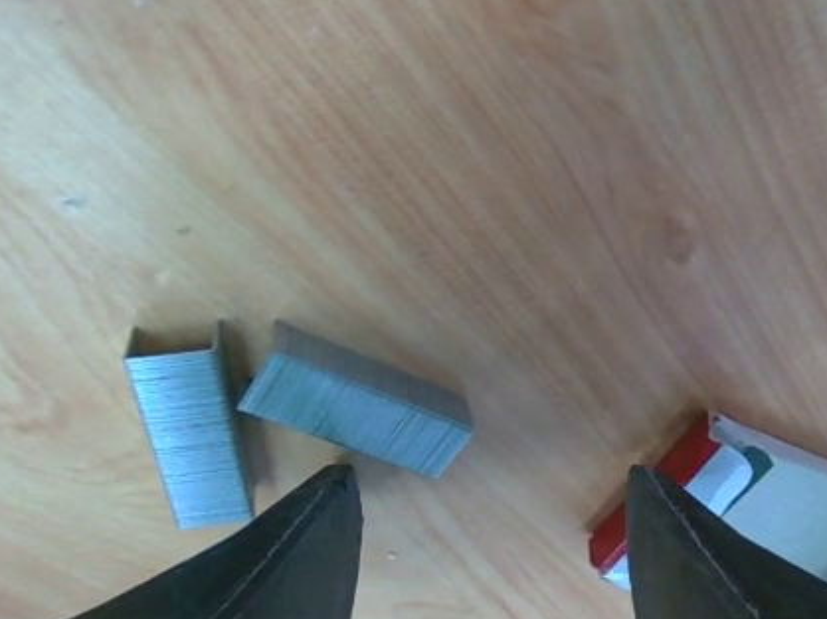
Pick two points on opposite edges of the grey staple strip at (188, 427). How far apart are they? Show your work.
True size ≈ 1.2 cm
Edges: (149, 434), (231, 420)
Size in pixels = sqrt((231 - 149)^2 + (434 - 420)^2) = 83 px
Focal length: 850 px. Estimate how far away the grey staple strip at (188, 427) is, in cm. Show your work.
Depth = focal length * true size / size in pixels = 850 * 1.2 / 83 = 12.3 cm
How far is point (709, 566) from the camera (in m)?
0.095
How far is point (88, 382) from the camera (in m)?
0.128
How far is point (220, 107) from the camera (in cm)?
10.6
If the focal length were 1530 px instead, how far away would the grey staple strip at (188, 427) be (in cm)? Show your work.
Depth = focal length * true size / size in pixels = 1530 * 1.2 / 83 = 22.1 cm
